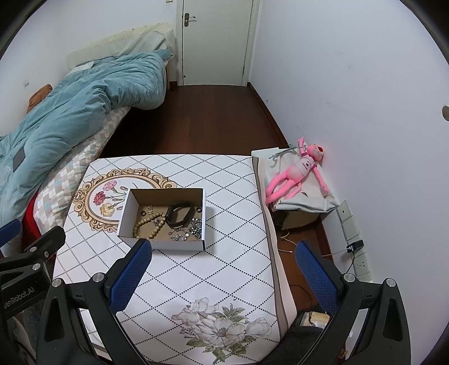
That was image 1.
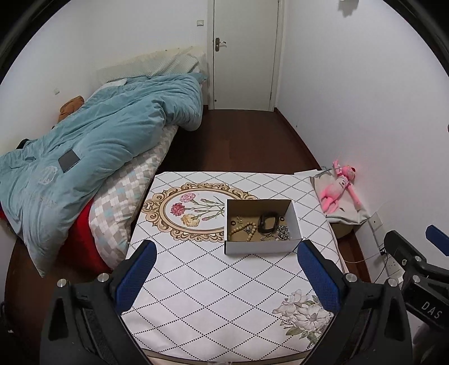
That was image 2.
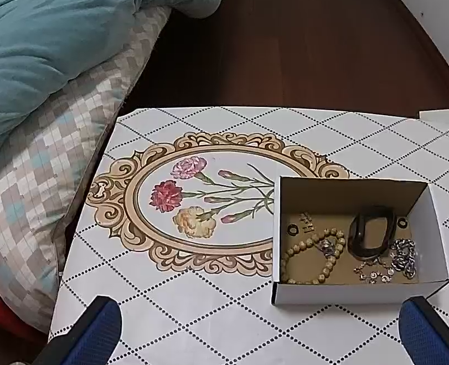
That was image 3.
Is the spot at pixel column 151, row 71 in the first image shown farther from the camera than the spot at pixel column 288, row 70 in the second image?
No.

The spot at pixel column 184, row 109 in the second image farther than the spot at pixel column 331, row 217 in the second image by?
Approximately 18.3 centimetres.

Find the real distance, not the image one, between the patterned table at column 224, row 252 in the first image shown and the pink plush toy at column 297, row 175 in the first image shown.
Approximately 62.0 centimetres.

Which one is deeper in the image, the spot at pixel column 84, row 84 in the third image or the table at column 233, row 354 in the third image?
The spot at pixel column 84, row 84 in the third image.

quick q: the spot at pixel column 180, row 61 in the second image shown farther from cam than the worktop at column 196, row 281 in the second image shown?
Yes.

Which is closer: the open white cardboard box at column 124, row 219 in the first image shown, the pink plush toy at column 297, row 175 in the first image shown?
The open white cardboard box.

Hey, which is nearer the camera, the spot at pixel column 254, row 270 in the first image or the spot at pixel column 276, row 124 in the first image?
The spot at pixel column 254, row 270 in the first image.

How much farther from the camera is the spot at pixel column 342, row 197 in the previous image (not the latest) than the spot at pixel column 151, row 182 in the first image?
39.2 centimetres.

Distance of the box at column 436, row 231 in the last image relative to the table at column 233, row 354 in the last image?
Approximately 24.9 centimetres.

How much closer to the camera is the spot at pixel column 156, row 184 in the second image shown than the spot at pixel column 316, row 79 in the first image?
14.4 centimetres.

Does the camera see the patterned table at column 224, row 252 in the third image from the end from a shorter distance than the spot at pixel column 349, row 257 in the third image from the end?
Yes.

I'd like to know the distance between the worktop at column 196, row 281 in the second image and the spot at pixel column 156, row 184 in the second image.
Approximately 35.1 centimetres.

